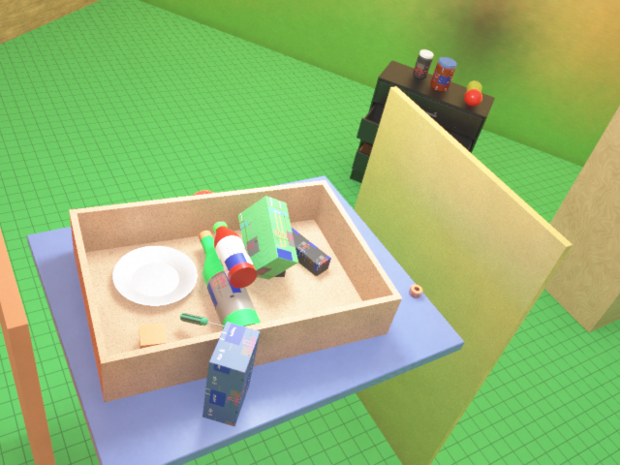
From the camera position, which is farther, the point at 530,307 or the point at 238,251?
the point at 530,307

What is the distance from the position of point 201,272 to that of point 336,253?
1.088 ft

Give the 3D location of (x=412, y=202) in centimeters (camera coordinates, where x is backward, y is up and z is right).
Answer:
(-167.8, 8.1, 28.2)

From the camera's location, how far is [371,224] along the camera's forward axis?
187.2cm

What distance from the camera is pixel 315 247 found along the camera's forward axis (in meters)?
1.45

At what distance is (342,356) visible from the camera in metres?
1.28

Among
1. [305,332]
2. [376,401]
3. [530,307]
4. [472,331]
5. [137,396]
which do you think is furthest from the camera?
[376,401]

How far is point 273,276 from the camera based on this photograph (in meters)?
1.39

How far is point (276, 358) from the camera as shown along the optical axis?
1.24 m

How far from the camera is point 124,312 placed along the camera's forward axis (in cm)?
125.8

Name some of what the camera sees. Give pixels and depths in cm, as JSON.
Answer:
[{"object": "box", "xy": [230, 373], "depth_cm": 101.4}, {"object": "plate", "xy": [154, 275], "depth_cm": 134.0}, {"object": "bottle", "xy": [233, 257], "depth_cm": 124.5}]

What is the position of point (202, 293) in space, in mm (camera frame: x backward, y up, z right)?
(-1334, -132, -234)

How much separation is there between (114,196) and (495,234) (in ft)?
6.07

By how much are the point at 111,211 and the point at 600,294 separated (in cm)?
207.4

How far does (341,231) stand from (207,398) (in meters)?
0.54

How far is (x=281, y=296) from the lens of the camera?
1367mm

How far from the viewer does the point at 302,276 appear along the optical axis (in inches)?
56.13

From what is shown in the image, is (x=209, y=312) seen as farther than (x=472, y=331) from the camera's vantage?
No
